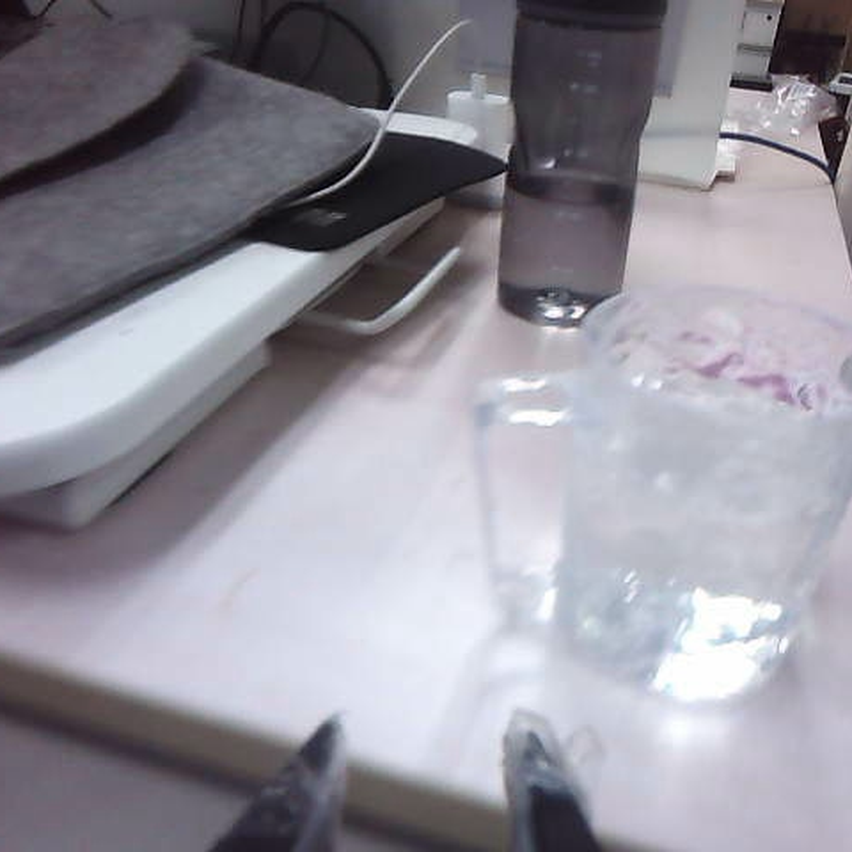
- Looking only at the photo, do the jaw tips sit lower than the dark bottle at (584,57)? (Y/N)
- Y
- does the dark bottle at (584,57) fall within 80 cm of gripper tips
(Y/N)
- Y
